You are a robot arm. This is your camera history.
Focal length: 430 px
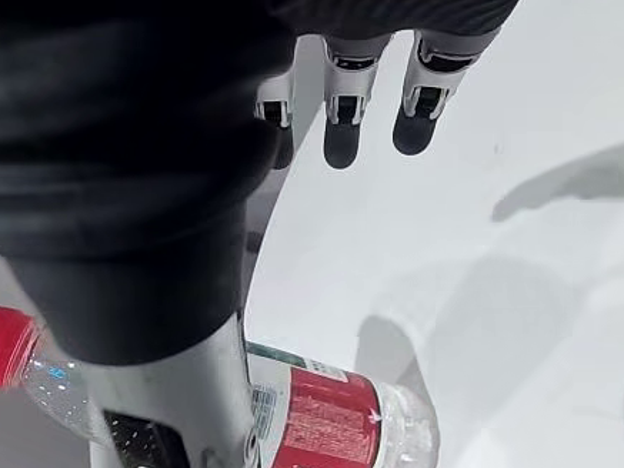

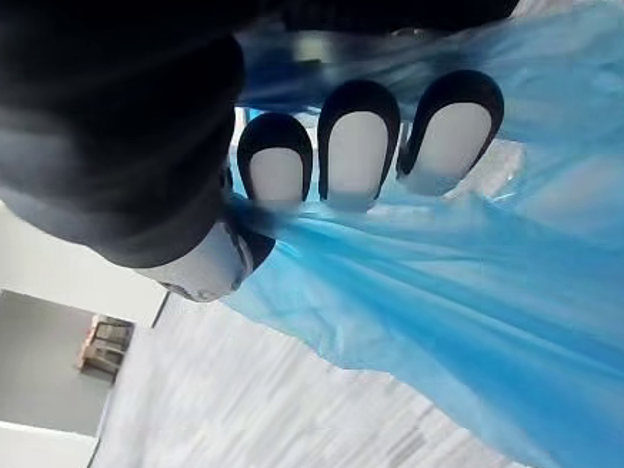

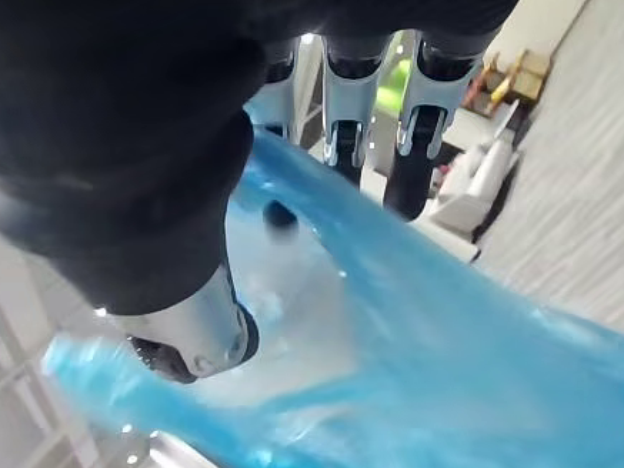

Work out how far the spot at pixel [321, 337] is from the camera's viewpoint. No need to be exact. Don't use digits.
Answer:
eleven centimetres
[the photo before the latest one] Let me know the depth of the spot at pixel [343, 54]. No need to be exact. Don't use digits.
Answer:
seven centimetres
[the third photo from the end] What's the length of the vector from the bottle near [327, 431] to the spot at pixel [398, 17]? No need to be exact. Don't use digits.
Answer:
nineteen centimetres
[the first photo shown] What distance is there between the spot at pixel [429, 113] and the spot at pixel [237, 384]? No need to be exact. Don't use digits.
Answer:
twelve centimetres
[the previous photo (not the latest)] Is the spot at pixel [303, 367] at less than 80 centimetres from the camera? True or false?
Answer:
false
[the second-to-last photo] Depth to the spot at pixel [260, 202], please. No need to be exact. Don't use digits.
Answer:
nine centimetres
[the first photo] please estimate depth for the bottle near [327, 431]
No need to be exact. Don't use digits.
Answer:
twenty-one centimetres
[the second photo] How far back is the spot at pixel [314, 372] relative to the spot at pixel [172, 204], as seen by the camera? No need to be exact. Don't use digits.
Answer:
one hundred thirty centimetres
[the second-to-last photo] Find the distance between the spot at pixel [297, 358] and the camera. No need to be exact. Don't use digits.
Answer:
one hundred forty-nine centimetres
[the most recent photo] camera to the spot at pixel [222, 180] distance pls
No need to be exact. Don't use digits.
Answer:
six centimetres
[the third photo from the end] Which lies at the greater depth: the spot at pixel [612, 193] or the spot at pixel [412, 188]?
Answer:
the spot at pixel [412, 188]
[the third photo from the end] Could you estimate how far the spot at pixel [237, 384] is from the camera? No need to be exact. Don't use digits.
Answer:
six centimetres
